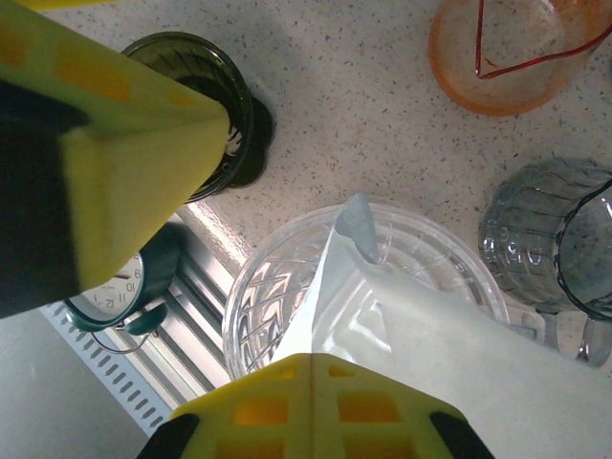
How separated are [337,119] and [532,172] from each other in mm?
146

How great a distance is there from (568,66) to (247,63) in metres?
0.241

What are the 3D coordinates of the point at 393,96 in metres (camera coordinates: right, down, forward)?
(0.067, -0.106, 0.289)

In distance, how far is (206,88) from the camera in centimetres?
26.9

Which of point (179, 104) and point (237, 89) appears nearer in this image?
point (179, 104)

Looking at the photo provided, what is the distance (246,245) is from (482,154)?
0.202 meters

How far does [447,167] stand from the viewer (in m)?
0.289

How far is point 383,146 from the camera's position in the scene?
0.967 ft

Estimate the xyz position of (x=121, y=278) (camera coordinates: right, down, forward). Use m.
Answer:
(-0.146, 0.036, 0.293)

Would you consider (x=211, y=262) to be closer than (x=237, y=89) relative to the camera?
No

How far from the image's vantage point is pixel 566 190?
217 mm

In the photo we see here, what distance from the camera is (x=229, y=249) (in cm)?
32.4

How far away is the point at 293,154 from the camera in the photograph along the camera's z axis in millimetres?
306

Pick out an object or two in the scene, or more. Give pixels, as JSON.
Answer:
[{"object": "clear dripper", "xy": [260, 316]}, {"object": "coffee filter", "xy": [411, 316]}]

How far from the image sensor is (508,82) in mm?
275

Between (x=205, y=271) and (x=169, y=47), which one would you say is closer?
(x=169, y=47)

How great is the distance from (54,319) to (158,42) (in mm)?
286

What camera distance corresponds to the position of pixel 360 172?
300 mm
